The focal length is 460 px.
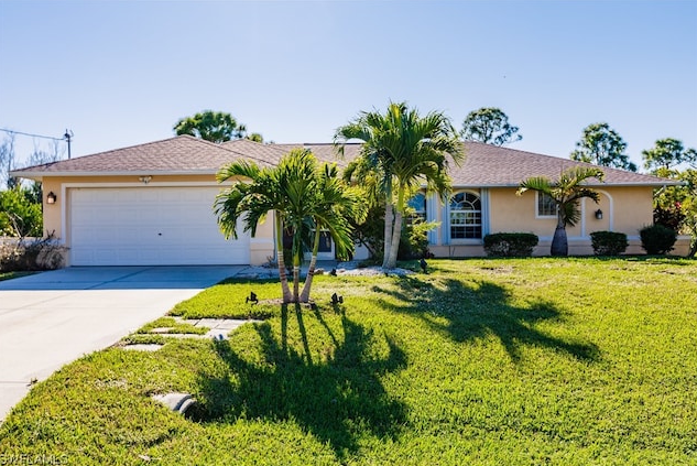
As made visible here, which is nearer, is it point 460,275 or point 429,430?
point 429,430

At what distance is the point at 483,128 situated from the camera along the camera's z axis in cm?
4354

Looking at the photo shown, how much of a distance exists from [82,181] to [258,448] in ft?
40.3

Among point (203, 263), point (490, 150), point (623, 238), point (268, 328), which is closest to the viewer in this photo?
point (268, 328)

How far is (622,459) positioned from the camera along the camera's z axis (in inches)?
139

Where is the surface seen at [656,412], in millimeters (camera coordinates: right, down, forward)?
(2837, 1651, 4226)

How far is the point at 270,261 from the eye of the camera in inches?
518

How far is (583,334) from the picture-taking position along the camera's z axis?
6133 millimetres

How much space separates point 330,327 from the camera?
6313mm

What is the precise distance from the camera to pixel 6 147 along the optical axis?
3352 centimetres

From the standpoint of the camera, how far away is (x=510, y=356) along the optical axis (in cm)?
542

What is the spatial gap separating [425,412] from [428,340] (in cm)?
175

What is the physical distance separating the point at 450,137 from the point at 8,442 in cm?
1011

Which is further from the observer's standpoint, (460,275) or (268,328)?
(460,275)

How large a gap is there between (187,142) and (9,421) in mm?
13047

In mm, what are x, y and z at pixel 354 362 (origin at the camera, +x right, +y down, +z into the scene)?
(63, 1473, 5208)

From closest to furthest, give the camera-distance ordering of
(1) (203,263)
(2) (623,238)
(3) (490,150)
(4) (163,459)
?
1. (4) (163,459)
2. (1) (203,263)
3. (2) (623,238)
4. (3) (490,150)

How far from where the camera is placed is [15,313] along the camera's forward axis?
732 cm

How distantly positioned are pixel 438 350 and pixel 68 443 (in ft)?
12.6

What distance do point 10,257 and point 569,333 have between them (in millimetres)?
13903

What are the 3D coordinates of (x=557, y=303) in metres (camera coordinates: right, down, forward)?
(3.55, 1.19, 7.79)

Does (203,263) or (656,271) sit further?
(203,263)

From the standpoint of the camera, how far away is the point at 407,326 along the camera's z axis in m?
6.43
